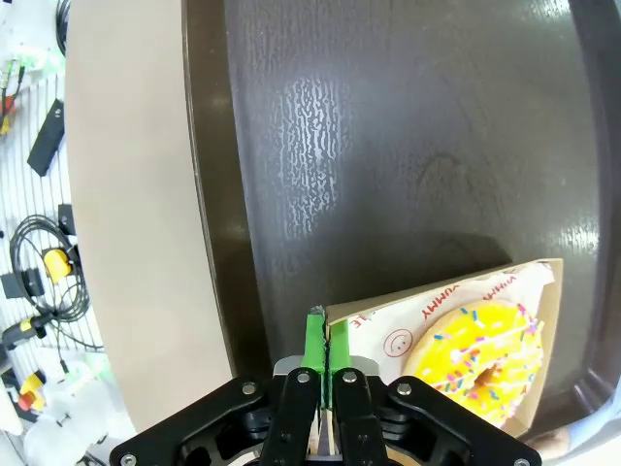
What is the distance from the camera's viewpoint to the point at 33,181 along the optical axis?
557mm

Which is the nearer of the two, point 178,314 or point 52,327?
point 178,314

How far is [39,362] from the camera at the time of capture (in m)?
0.638

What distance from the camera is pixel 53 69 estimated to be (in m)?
0.507

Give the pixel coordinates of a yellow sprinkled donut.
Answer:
(481, 358)

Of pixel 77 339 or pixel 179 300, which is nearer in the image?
pixel 179 300

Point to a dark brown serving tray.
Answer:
(387, 145)

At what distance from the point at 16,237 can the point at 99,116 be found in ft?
1.377

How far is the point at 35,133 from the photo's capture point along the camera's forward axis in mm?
539

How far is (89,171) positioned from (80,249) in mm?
112

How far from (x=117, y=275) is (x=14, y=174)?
1.473 ft

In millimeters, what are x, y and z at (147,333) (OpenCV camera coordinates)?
(-235, 130, 445)

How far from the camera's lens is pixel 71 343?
62.3 centimetres

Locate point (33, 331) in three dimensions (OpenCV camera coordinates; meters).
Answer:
(-0.623, 0.200, 0.581)

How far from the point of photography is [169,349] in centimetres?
44.9

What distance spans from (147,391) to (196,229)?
0.902 feet

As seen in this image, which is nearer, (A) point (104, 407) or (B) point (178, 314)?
(B) point (178, 314)

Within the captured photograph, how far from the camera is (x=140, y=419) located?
47.8cm

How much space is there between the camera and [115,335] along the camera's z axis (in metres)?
0.449
